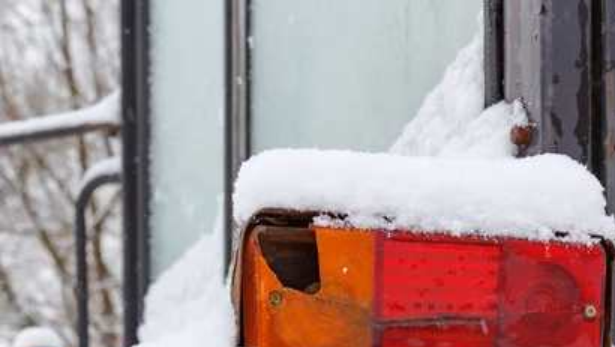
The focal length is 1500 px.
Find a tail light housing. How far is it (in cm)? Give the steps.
Location: (422, 305)
Endpoints: (239, 296), (608, 314)
Span in the image = √((608 - 239)² + (314 - 296)²) = 369 px
True span ≈ 22.5 cm
Distance from the camera = focal length × true span / span in the image = 1500 × 22.5 / 369 = 91.5 cm
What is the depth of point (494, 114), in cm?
105.6
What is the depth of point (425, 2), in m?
1.218
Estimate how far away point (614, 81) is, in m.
1.023
